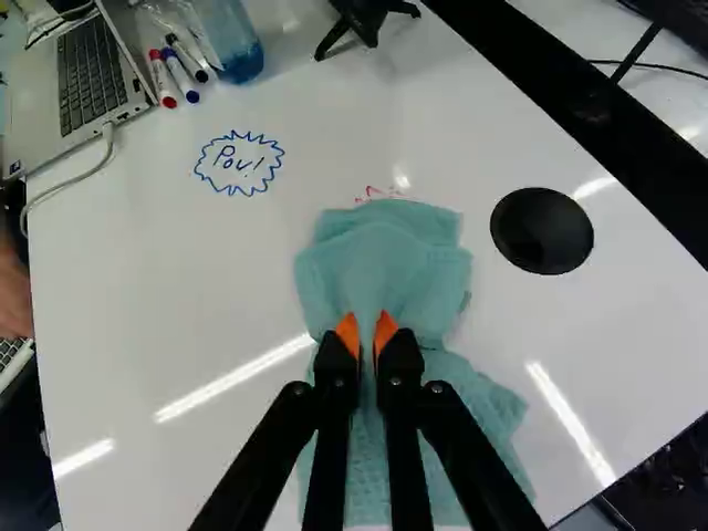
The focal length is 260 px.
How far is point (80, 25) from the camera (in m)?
0.424
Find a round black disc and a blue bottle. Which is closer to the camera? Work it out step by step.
Round black disc: at (543, 229), depth ≈ 24.5 cm
Blue bottle: at (227, 43), depth ≈ 30.4 cm
Comparison: 24.5 < 30.4
Answer: round black disc
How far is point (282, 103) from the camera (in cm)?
33.0
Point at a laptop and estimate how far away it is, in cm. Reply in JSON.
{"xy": [91, 76], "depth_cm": 36.9}
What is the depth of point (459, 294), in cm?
21.2
